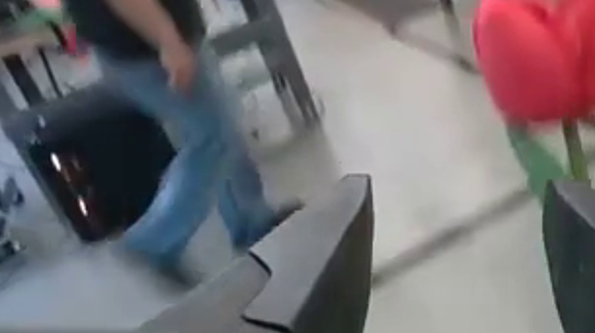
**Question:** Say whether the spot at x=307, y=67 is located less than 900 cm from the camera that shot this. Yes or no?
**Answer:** yes

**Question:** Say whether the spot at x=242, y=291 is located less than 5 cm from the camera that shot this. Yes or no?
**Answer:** no

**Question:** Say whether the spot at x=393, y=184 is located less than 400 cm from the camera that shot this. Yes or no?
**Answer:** yes

